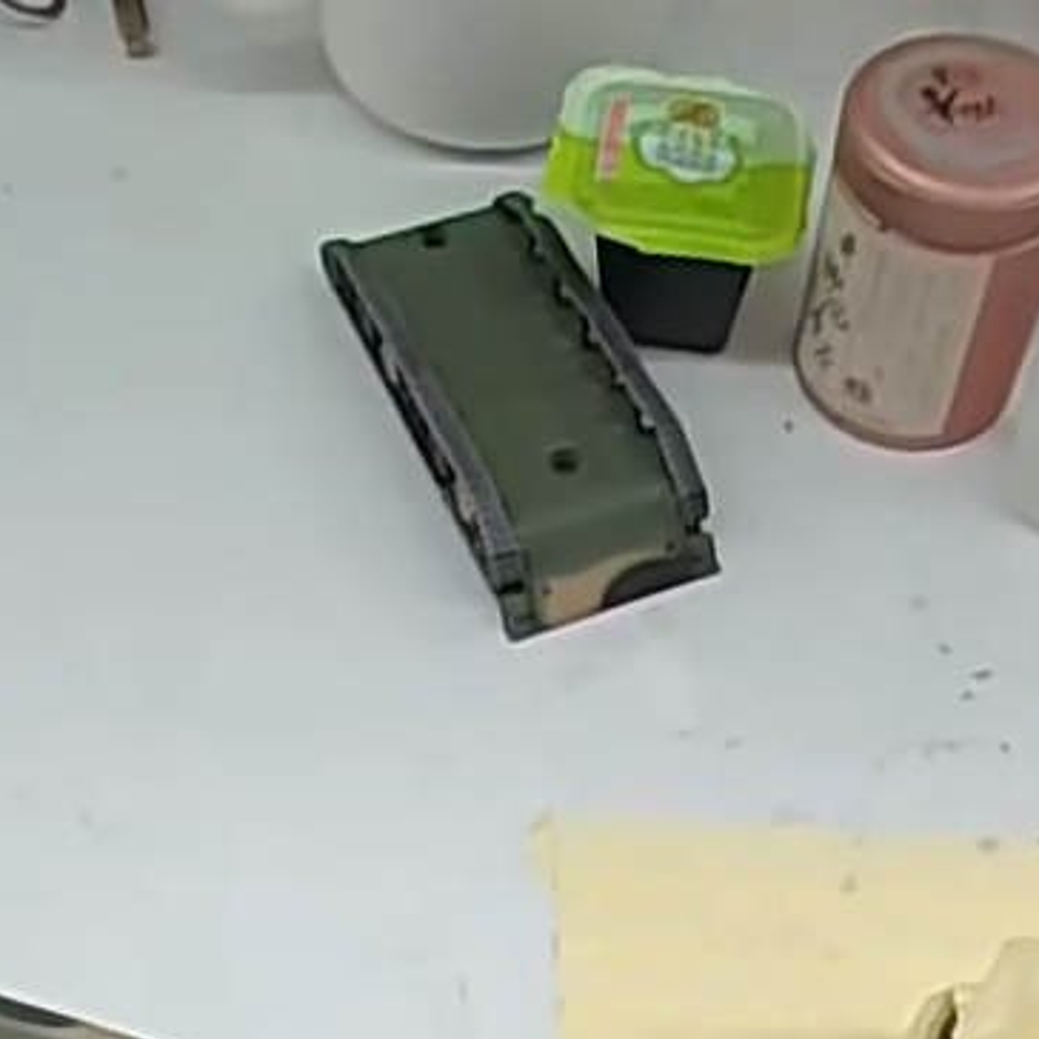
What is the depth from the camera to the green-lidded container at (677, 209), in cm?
36.4
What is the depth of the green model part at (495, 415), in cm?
35.3
